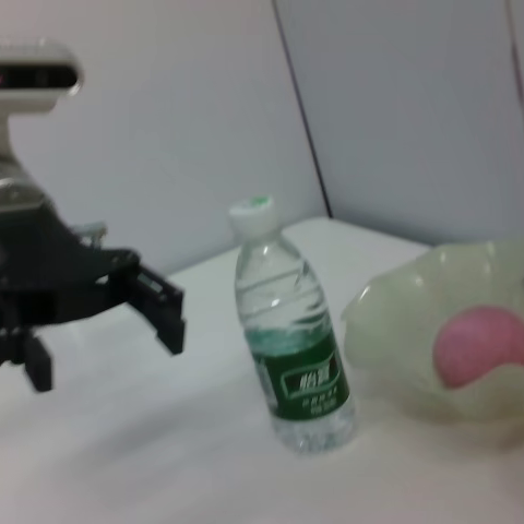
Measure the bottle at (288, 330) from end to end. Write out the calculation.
Real size ~ 18.2 cm
Edge pixels: (251, 200), (323, 450)
Size in the image = sqrt((323 - 251)**2 + (450 - 200)**2) = 260 px
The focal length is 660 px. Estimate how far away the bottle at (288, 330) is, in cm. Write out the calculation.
Depth = focal length * real size / size in the image = 660 * 18.2 / 260 = 46.2 cm
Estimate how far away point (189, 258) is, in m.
0.93
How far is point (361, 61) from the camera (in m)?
0.75
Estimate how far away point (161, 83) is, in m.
0.85
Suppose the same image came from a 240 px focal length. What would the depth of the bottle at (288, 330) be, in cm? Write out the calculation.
Depth = focal length * real size / size in the image = 240 * 18.2 / 260 = 16.8 cm
